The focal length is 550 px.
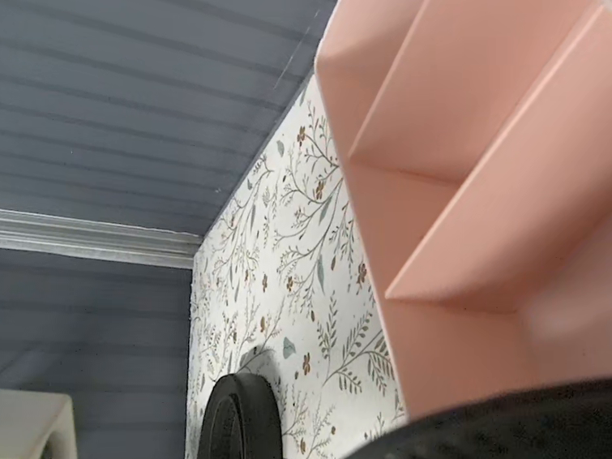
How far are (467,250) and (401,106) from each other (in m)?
0.08

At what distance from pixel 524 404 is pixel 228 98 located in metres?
0.58

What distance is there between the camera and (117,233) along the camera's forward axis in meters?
0.92

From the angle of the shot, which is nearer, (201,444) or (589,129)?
(589,129)

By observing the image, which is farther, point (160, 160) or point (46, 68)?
point (160, 160)

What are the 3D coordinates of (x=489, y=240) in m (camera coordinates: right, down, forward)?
(0.066, 0.004, 0.194)

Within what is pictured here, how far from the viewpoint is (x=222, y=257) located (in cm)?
73.6

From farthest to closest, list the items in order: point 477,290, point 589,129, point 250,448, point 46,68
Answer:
1. point 46,68
2. point 250,448
3. point 477,290
4. point 589,129

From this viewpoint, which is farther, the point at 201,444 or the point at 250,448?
the point at 201,444

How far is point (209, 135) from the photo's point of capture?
0.68m

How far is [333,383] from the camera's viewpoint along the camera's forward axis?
15.15 inches

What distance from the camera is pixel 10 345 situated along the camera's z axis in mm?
836

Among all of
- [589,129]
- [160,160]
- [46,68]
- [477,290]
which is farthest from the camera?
[160,160]

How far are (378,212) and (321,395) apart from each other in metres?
0.20

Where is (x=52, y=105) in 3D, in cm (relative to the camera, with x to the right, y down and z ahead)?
(-27.4, -12.2, 62.4)

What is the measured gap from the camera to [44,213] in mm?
878

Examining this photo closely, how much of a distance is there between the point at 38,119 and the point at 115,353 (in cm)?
38.4

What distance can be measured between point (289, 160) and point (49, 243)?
53.0cm

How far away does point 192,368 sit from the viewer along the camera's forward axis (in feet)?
2.78

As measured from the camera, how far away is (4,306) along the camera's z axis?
85.0 cm

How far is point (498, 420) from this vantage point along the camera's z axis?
2.42 inches

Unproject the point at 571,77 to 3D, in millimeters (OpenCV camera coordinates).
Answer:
(74, -39, 152)

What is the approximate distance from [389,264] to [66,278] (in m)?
0.79
